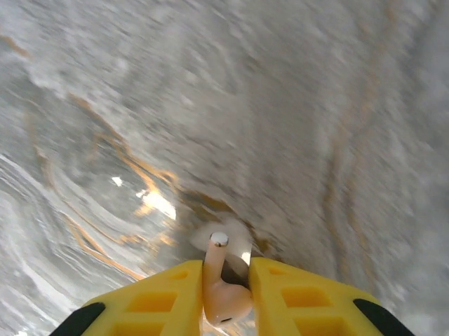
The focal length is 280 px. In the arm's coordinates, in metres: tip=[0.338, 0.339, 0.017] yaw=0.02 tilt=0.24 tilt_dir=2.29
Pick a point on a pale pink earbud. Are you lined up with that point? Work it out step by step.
Pale pink earbud: at (223, 294)
Going straight down, the gripper lands at: (228, 271)
Offset right in the image ≈ 0.000 m
Offset up in the image ≈ -0.004 m
Image right, in the arm's axes = (cos(yaw), sin(yaw)) = (cos(0.02), sin(0.02)) = (1.000, 0.020)
Image up, in the arm's axes = (-sin(yaw), cos(yaw)) = (-0.020, 1.000)
Move = offset right · image right + offset up · image up = 0.000 · (1.000, 0.020) + (-0.004) · (-0.020, 1.000) = (0.000, -0.004) m
Goal = tip + move = (0.338, 0.339) + (0.000, -0.004) = (0.338, 0.335) m
Distance to move = √(0.000² + (-0.004)²) = 0.004 m
Lined up (within 0.02 m)? 0.004 < 0.02, so yes
